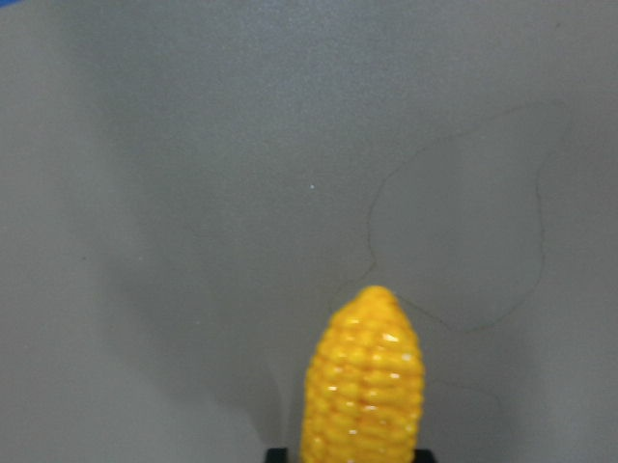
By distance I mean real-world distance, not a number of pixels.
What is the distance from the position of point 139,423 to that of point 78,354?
0.120 ft

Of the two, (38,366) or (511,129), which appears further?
(38,366)

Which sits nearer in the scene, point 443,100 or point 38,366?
point 443,100

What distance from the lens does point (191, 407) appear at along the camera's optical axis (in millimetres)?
174

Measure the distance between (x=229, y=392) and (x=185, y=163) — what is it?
0.293 ft

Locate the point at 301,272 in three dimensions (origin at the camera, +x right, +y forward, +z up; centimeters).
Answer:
(-0.3, 16.6, -1.6)

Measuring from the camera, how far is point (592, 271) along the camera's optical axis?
0.160 metres

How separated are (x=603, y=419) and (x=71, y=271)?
20.9cm

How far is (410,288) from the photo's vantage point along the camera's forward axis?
0.539 ft

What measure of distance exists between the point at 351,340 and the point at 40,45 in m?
0.154

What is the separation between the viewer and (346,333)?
0.455ft

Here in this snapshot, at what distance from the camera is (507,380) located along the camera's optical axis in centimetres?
16.6

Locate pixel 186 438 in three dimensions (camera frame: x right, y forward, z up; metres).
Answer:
(-0.048, 0.176, -0.083)

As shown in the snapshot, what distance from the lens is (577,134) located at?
155 mm

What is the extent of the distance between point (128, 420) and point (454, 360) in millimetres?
129

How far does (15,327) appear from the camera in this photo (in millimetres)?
176

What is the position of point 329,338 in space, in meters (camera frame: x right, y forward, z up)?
(0.007, 0.142, -0.035)

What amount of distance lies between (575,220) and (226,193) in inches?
4.96

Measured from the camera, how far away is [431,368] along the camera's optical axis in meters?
0.167

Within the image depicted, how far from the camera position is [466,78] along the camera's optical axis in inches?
6.12
